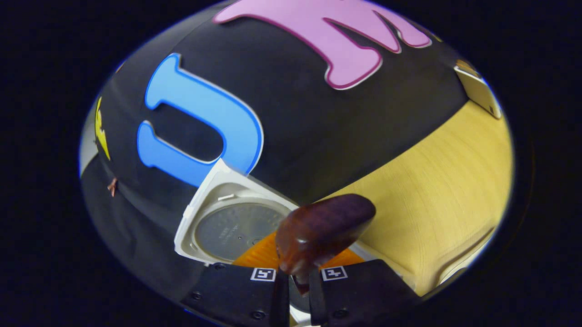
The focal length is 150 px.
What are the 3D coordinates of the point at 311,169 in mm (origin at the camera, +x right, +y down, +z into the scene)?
(46, 5, 341)

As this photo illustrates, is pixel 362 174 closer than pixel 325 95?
No

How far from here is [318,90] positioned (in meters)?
0.191

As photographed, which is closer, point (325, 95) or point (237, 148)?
point (325, 95)

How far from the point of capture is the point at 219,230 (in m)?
0.186

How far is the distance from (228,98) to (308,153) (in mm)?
192

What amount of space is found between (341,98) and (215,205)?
26.4 cm

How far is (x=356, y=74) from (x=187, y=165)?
37.6 centimetres

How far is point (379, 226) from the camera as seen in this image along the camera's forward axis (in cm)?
32.1

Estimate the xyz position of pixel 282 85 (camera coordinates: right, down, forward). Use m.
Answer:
(-0.014, -0.134, 0.179)

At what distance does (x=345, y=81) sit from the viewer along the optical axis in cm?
17.9

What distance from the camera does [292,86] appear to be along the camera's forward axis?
0.182 meters

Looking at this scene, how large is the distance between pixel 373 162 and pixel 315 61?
1.087 ft

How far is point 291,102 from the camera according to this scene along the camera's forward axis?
0.666ft

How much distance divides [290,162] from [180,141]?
0.765ft

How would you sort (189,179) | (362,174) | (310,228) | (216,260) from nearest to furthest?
(310,228) < (216,260) < (189,179) < (362,174)

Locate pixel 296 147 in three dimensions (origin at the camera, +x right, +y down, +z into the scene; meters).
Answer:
(0.008, -0.044, 0.276)

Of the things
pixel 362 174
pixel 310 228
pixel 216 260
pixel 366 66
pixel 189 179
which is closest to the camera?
pixel 310 228

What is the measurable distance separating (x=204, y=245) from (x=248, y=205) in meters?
0.119

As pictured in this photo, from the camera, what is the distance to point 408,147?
34.1 cm

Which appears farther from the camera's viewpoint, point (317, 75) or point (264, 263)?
point (317, 75)

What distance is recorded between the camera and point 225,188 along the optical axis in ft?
0.569

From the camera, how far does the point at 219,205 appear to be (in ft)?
0.576
